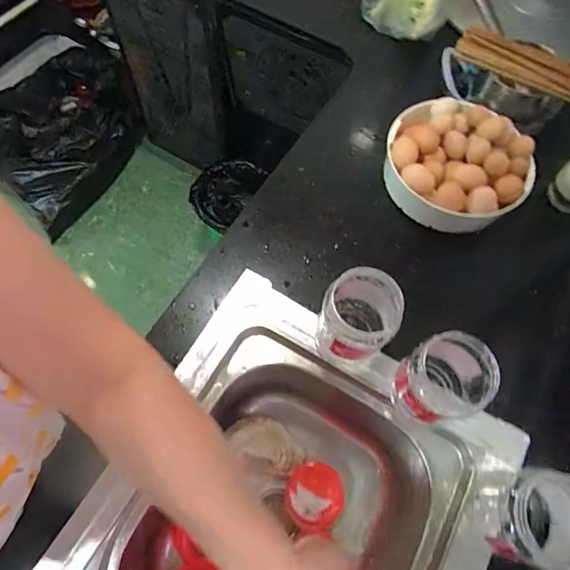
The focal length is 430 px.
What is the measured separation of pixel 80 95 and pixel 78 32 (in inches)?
7.63

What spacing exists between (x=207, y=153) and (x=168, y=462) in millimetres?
1228

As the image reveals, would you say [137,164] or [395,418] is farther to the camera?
[137,164]

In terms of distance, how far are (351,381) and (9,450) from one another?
1.337ft

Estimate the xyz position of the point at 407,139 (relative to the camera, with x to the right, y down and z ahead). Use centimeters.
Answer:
(18.4, -21.8, 64.9)

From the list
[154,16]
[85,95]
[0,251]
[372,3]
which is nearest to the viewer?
[0,251]

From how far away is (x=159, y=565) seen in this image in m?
0.576

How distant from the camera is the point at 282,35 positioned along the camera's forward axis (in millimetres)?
900

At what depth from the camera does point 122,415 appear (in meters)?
0.302

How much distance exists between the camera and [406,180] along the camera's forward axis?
641 mm

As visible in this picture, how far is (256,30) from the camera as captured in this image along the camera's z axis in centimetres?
92.0

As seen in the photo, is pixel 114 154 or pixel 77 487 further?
pixel 114 154

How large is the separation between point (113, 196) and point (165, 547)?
1.242 m

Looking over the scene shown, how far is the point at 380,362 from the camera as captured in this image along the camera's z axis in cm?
59.2

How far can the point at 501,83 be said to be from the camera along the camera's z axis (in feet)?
2.240

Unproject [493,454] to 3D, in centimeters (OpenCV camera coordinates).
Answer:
(26.3, 21.3, 54.4)

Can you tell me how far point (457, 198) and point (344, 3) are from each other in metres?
0.494

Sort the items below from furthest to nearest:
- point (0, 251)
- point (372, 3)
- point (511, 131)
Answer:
point (372, 3) > point (511, 131) > point (0, 251)

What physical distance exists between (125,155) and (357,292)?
1.233 meters

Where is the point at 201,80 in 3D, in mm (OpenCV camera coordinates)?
(-224, -551, 1163)

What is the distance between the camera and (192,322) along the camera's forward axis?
24.31 inches

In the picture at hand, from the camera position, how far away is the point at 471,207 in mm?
628
